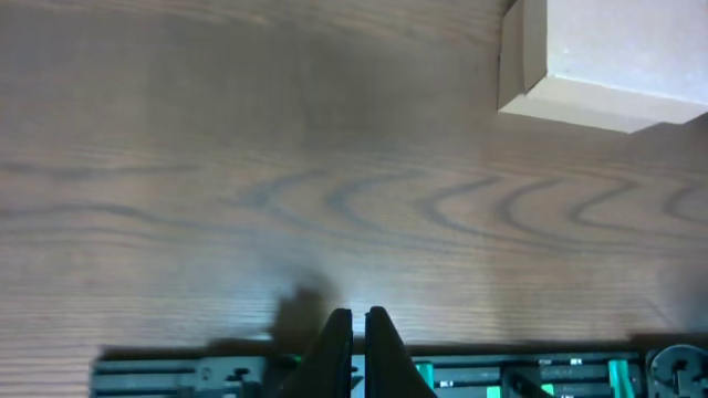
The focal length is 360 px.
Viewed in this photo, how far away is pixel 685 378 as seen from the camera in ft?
1.349

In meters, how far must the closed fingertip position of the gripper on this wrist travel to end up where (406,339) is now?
0.345

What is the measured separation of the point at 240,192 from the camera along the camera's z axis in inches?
16.19

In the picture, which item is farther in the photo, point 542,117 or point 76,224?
point 542,117

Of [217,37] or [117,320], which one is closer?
[117,320]

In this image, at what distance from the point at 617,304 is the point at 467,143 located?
0.905ft

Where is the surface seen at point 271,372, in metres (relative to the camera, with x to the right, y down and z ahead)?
(-0.087, 0.176, 0.366)

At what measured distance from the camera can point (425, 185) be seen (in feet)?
1.436

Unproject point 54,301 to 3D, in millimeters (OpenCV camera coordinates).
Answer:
(-317, 107, 373)

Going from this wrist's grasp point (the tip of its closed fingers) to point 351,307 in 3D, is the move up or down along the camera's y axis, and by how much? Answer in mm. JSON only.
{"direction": "down", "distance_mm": 89}

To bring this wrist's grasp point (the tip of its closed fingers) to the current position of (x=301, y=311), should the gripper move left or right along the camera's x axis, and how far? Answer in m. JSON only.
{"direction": "left", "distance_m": 0.061}

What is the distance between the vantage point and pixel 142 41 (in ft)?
1.386

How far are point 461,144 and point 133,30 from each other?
420mm

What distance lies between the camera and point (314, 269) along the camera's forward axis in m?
0.409

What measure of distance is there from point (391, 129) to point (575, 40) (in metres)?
0.214

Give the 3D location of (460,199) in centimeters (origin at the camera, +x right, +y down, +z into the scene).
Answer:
(12.7, 0.0, 44.0)

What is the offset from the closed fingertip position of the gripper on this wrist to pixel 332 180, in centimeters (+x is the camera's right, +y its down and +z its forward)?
(-2.7, -5.6, 33.0)

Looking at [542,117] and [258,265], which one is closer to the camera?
[258,265]

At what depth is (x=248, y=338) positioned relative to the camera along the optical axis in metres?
0.390

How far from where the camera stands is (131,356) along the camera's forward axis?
374 millimetres

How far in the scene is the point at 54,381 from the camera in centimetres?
36.3

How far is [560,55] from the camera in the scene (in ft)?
1.187

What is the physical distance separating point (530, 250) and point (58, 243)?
0.538m

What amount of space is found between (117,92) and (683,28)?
63.6 cm

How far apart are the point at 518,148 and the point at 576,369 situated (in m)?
0.272
